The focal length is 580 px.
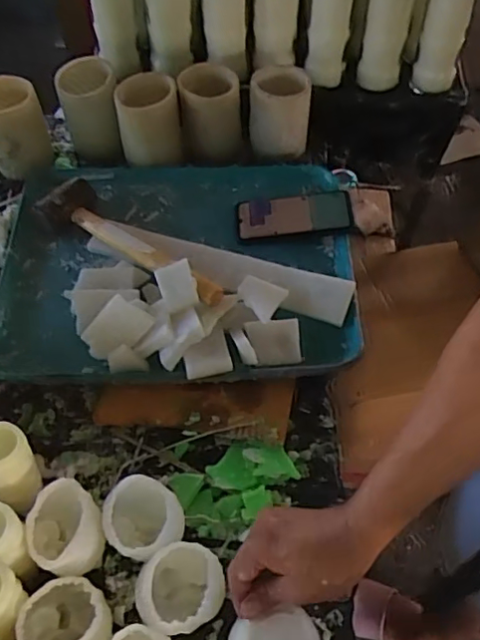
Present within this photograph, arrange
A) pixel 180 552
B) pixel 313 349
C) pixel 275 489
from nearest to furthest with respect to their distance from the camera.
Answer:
pixel 180 552 → pixel 275 489 → pixel 313 349

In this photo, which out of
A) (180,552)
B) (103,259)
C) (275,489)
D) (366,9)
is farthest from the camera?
(366,9)

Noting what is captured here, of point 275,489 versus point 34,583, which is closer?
point 34,583

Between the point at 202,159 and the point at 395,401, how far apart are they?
20.06 inches

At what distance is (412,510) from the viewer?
0.435 m

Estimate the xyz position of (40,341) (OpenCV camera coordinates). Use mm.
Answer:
(-250, 27, 735)

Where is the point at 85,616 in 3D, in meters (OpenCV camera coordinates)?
(-0.149, 0.286, 0.550)

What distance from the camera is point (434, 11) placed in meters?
0.827

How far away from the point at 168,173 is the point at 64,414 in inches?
15.44

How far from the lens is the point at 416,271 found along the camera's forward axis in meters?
1.099

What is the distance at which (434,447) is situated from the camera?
16.28 inches

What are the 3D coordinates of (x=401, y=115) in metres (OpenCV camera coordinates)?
(0.252, -0.317, 0.916)

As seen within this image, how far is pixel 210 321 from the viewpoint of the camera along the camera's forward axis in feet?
2.238

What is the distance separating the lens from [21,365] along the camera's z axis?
0.708m

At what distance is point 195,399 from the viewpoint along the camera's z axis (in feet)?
2.221

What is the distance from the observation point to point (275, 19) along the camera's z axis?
926mm

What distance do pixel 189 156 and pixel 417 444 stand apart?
0.680 meters

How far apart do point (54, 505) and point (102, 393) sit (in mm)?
153

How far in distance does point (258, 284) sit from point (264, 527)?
0.327 metres

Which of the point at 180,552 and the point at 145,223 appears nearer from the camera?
the point at 180,552

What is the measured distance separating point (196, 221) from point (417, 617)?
0.902m

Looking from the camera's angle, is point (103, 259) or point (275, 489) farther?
point (103, 259)

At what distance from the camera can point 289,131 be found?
88.0cm
